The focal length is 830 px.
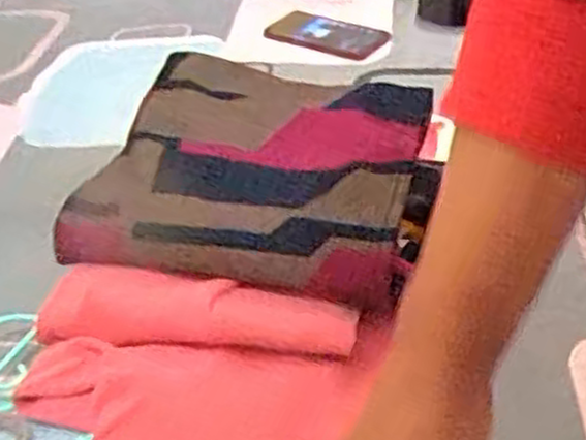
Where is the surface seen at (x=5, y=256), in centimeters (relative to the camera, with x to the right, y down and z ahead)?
(-31.6, 4.2, 97.2)

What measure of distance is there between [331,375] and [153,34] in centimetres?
68.6

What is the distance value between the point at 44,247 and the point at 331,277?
0.532 m

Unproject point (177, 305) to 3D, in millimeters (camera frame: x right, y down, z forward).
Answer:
(-83, 62, 616)

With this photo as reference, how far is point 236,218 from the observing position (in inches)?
25.54

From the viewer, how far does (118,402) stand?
579 mm

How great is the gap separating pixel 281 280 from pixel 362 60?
521 millimetres

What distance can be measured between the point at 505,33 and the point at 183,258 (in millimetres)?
332

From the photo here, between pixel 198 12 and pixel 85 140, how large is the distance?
49.5cm

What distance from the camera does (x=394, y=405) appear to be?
35.4 cm

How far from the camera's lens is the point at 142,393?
0.582m

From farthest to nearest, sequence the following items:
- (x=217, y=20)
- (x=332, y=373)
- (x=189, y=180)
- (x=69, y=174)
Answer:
(x=217, y=20)
(x=69, y=174)
(x=189, y=180)
(x=332, y=373)

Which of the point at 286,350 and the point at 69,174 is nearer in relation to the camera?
the point at 286,350

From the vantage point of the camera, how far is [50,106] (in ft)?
3.407

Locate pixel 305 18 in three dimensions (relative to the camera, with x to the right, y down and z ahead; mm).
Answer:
(19, -271, 1132)

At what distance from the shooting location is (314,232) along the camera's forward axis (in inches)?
24.54

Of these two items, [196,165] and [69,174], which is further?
[69,174]

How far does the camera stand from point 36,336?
2.123 ft

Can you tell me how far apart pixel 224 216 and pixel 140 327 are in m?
0.105

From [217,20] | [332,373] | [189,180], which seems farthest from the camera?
[217,20]

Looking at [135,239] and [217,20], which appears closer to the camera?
[135,239]

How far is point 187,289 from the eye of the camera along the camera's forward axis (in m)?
0.617

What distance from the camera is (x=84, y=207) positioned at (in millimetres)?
657
